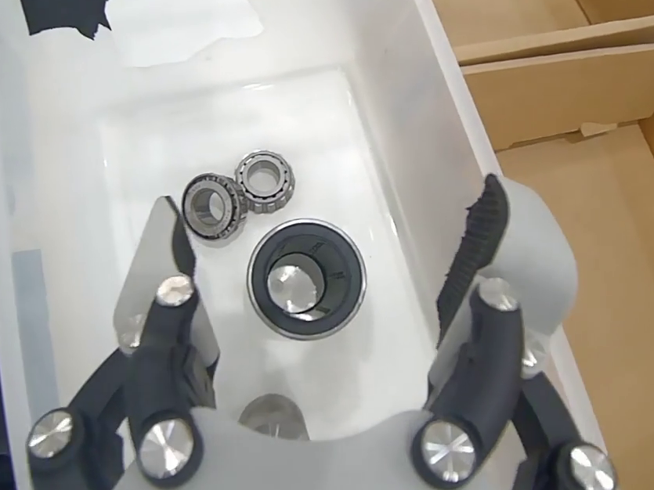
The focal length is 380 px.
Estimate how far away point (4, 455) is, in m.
0.44
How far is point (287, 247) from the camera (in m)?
0.17
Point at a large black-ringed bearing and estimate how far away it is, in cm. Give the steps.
Location: (317, 241)
Endpoints: (264, 237), (348, 321)
Size in pixels = sqrt((348 - 264)^2 + (321 - 237)^2) = 119 px
Real size ≈ 5.1 cm
Distance = focal length * real size / size in pixels = 380 * 5.1 / 119 = 16.3 cm
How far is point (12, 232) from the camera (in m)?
0.13
